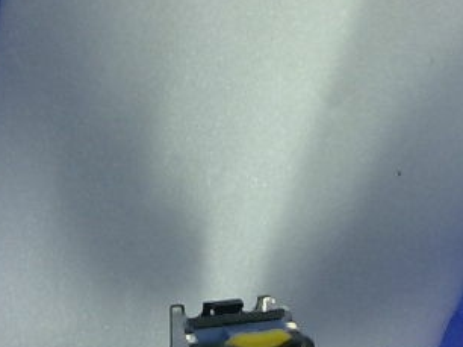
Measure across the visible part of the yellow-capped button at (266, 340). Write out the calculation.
Real size ≈ 1.5 cm
Edge pixels: (227, 345), (290, 338)
Size in the image = √((290 − 227)² + (345 − 338)²) = 63 px
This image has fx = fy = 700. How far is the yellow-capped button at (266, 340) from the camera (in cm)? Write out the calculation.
Distance from the camera = focal length × real size / size in the image = 700 × 1.5 / 63 = 16.7 cm
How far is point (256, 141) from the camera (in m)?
0.220
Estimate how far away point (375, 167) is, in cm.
22.9
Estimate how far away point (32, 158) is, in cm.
20.7
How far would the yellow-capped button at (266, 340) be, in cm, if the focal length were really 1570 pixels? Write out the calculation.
Distance from the camera = focal length × real size / size in the image = 1570 × 1.5 / 63 = 37.4 cm
